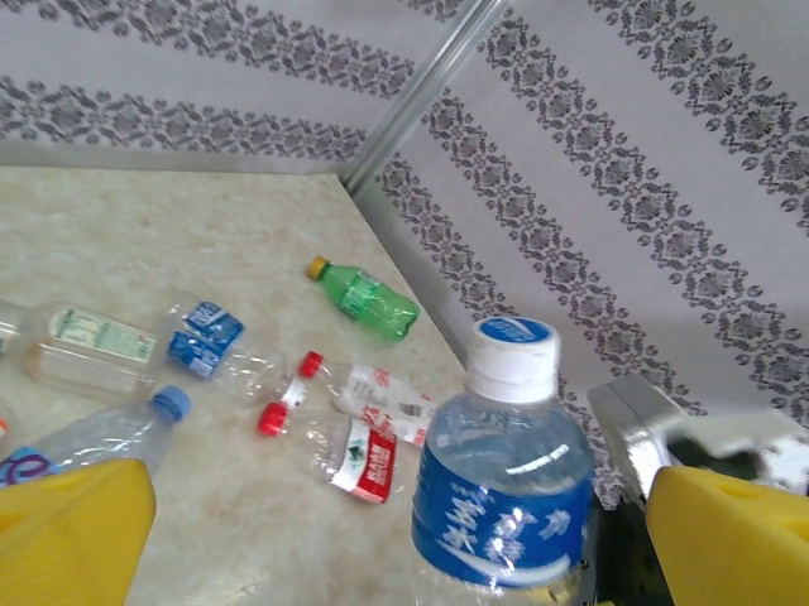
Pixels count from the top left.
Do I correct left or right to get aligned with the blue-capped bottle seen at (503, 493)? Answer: Right
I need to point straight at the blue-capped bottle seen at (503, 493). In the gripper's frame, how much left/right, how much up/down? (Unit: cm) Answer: 3.4 cm right / 5.3 cm down
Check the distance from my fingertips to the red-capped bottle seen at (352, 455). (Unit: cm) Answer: About 43.7 cm
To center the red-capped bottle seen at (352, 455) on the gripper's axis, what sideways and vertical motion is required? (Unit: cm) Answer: 4.9 cm left / 29.0 cm down
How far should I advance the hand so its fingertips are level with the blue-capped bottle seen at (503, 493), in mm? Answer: About 49 mm
